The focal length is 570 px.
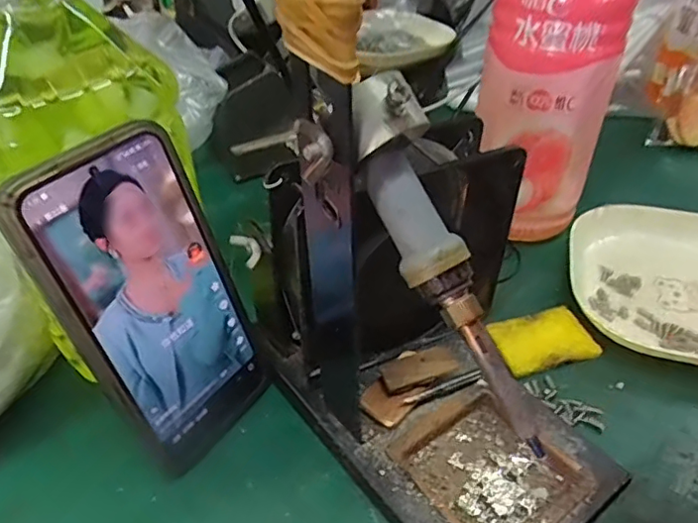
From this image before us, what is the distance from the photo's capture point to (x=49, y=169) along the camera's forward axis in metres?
0.22

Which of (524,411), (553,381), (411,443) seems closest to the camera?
(524,411)

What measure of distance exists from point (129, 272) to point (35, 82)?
0.297ft

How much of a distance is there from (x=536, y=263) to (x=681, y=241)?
0.352ft

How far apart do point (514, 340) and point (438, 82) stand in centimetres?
34.7

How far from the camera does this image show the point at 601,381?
326 mm

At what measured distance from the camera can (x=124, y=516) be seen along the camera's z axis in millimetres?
269

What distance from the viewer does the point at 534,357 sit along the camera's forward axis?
331 millimetres

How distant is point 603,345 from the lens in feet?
1.12

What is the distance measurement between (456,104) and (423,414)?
36.2 centimetres

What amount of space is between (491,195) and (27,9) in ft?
0.71

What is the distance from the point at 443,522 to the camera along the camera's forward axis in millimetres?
254

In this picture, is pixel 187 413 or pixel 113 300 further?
pixel 187 413

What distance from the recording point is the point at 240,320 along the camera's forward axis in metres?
0.30

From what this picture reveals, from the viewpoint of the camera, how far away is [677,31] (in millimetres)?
538

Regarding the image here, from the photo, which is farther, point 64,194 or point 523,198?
point 523,198

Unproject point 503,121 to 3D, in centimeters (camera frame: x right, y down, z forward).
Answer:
(10.1, -9.2, 37.4)

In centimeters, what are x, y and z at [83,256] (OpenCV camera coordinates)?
(-10.7, -0.2, 23.0)

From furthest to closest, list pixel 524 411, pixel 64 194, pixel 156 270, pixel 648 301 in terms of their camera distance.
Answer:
pixel 648 301
pixel 156 270
pixel 64 194
pixel 524 411

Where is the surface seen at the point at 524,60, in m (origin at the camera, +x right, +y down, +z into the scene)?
(0.105, -0.119, 0.339)

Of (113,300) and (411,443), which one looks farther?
(411,443)

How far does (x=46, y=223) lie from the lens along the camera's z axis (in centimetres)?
21.7

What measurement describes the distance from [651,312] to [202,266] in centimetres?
27.8
